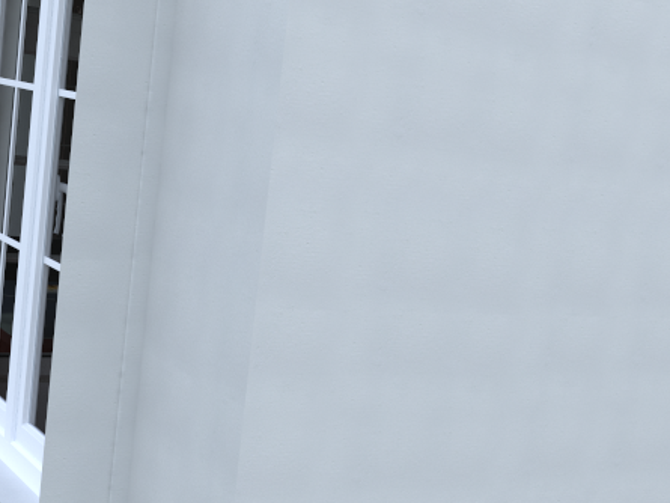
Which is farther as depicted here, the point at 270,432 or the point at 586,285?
the point at 586,285

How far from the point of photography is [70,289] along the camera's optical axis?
12.8 ft

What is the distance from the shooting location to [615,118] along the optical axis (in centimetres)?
385

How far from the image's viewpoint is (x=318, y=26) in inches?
132

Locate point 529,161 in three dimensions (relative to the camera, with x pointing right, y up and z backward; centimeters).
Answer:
(54, 25, -373)

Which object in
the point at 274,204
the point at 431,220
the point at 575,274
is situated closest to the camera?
the point at 274,204

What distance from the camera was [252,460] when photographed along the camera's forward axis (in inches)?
136

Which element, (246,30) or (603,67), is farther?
(603,67)

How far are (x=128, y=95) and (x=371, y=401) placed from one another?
3.66ft

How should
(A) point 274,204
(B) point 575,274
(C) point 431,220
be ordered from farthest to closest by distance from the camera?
1. (B) point 575,274
2. (C) point 431,220
3. (A) point 274,204

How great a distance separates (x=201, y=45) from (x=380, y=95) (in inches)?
22.9

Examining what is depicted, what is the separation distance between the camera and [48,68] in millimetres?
4490

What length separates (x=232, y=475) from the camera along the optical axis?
3.46m

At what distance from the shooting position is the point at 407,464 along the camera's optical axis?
3.69 meters

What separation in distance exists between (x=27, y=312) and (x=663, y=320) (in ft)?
6.86

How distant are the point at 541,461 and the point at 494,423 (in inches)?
9.0

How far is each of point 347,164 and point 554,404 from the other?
40.5 inches

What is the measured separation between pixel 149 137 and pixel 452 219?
36.5 inches

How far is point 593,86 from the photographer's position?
149 inches

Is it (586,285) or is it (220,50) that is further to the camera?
(586,285)

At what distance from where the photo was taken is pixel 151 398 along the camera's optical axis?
395 cm

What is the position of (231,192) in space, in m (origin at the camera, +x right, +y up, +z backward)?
(-0.27, 0.15, -3.54)

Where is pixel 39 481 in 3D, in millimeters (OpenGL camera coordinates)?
(-927, -729, -4355)
